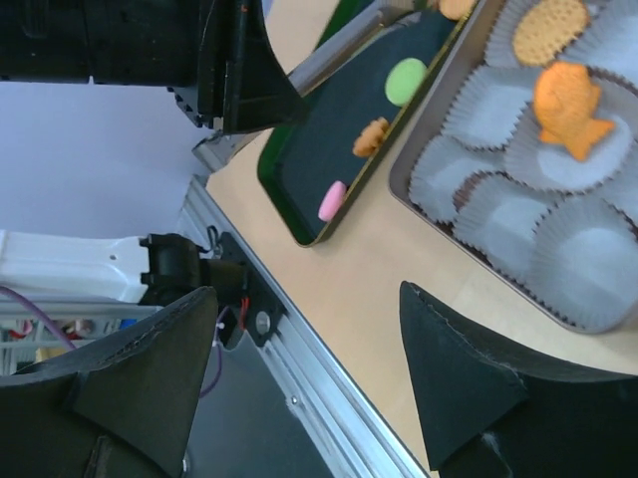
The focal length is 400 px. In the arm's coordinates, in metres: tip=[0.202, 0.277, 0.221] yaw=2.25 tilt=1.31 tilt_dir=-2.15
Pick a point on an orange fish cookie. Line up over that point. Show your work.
Orange fish cookie: at (565, 95)
Where the gripper would land: (527, 320)
Offset right in the image ≈ 0.062 m
Offset up in the image ≈ 0.126 m
Image right, in the arm's axes = (cos(yaw), sin(yaw)) = (cos(2.25), sin(2.25)) = (-0.628, 0.778)
Image up, in the arm's axes = (-sin(yaw), cos(yaw)) = (-0.778, -0.628)
Move = offset right * image right + offset up * image up = 0.062 * (-0.628, 0.778) + 0.126 * (-0.778, -0.628) = (-0.137, -0.031) m
Goal = tip + move = (0.202, 0.277) + (-0.137, -0.031) = (0.065, 0.246) m
Length of the move = sqrt((-0.137)^2 + (-0.031)^2) = 0.140 m
Lined up before the move (within 0.02 m)? 0.140 >= 0.02, so no
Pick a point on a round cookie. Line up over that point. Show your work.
Round cookie: at (554, 22)
Where the gripper would land: (527, 320)
Offset right in the image ≈ 0.061 m
Offset up in the image ≈ 0.192 m
Image right, in the arm's axes = (cos(yaw), sin(yaw)) = (cos(2.25), sin(2.25)) = (-0.628, 0.778)
Image up, in the arm's axes = (-sin(yaw), cos(yaw)) = (-0.778, -0.628)
Move = offset right * image right + offset up * image up = 0.061 * (-0.628, 0.778) + 0.192 * (-0.778, -0.628) = (-0.188, -0.073) m
Goal = tip + move = (0.202, 0.277) + (-0.188, -0.073) = (0.014, 0.204) m
Length of the move = sqrt((-0.188)^2 + (-0.073)^2) = 0.202 m
Lined up before the move (within 0.02 m)? 0.202 >= 0.02, so no
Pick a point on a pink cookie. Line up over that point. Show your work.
Pink cookie: at (333, 199)
Where the gripper would land: (527, 320)
Offset right in the image ≈ -0.160 m
Offset up in the image ≈ 0.133 m
Image right, in the arm's axes = (cos(yaw), sin(yaw)) = (cos(2.25), sin(2.25)) = (-0.628, 0.778)
Image up, in the arm's axes = (-sin(yaw), cos(yaw)) = (-0.778, -0.628)
Move = offset right * image right + offset up * image up = -0.160 * (-0.628, 0.778) + 0.133 * (-0.778, -0.628) = (-0.003, -0.208) m
Goal = tip + move = (0.202, 0.277) + (-0.003, -0.208) = (0.199, 0.069) m
Length of the move = sqrt((-0.003)^2 + (-0.208)^2) = 0.208 m
Lined up before the move (within 0.02 m)? 0.208 >= 0.02, so no
